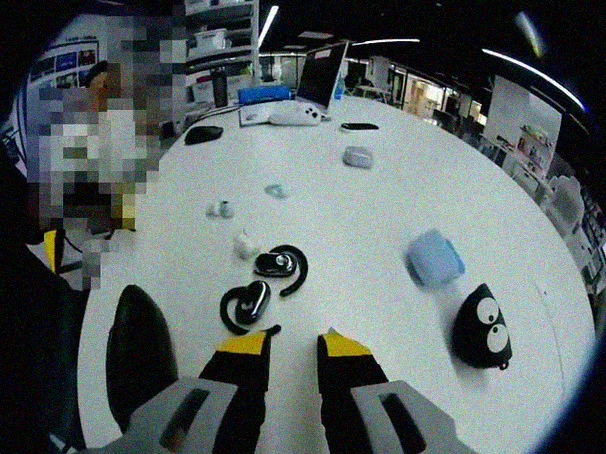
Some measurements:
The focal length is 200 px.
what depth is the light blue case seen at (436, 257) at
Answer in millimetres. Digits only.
143
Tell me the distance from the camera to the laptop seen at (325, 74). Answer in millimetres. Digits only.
493
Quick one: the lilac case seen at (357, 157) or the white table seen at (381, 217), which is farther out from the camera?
lilac case
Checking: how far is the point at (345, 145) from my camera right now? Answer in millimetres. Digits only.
377
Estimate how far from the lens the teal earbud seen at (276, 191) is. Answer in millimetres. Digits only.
237
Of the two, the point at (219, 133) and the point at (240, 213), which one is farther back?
point at (219, 133)
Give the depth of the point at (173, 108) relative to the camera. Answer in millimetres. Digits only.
1449
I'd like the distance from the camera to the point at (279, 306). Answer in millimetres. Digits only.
138
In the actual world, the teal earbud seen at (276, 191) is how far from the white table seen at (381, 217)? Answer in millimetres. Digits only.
126
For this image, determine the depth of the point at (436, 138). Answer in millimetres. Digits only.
577
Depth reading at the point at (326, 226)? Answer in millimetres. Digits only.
202
